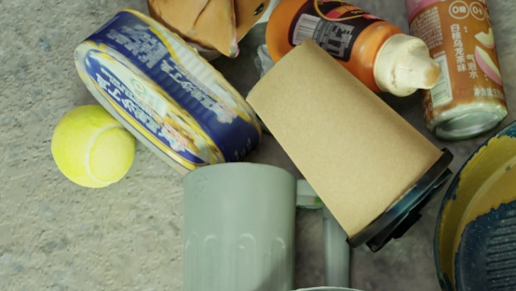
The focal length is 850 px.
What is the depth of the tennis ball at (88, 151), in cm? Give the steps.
Opposite edges: (50, 146), (135, 146)
Actual size parallel to the image plane ~ 6.8 cm
Size in pixels = 135 - 50 = 85 px
Distance from the camera = focal length * actual size / size in pixels = 850 * 6.8 / 85 = 68.0 cm
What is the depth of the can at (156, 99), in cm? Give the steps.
Opposite edges: (98, 28), (241, 160)
Actual size parallel to the image plane ~ 14.6 cm
Size in pixels = sqrt((241 - 98)**2 + (160 - 28)**2) = 195 px
Distance from the camera = focal length * actual size / size in pixels = 850 * 14.6 / 195 = 63.6 cm
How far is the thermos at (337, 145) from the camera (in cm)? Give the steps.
Opposite edges: (255, 84), (418, 218)
Actual size parallel to the image plane ~ 14.4 cm
Size in pixels = sqrt((418 - 255)**2 + (218 - 84)**2) = 211 px
Distance from the camera = focal length * actual size / size in pixels = 850 * 14.4 / 211 = 58.0 cm
